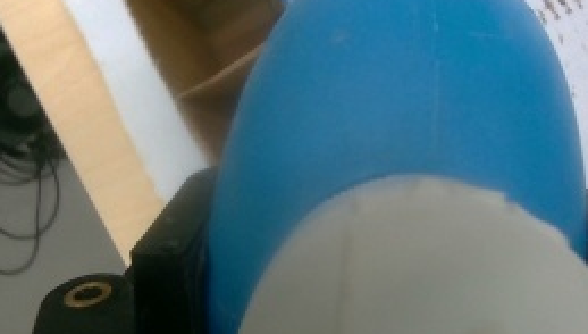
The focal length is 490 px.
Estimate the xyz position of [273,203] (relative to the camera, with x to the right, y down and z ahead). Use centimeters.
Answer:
(-0.3, 0.5, 7.4)

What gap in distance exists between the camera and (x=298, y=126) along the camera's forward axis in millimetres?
75

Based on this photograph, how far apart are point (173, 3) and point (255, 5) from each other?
8.3 centimetres

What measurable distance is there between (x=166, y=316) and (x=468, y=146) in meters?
0.053

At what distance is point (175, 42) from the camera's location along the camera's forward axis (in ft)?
1.307

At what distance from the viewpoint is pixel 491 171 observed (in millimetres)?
68

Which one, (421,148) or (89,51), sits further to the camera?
(89,51)

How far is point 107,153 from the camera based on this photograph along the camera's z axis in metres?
0.552

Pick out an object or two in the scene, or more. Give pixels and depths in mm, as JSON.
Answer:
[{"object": "bottle", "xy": [400, 142], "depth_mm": 69}]

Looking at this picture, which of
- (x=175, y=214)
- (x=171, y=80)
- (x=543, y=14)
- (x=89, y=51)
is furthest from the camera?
(x=89, y=51)

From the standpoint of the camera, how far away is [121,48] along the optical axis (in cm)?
52.3

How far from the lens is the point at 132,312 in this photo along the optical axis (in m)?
0.069

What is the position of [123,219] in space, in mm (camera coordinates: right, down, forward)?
(-188, 58, 561)

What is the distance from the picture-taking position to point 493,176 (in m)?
0.068

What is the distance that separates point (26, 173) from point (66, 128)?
35.01 inches

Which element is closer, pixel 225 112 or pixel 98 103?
pixel 225 112

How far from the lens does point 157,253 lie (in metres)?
0.076

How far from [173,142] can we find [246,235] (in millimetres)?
466
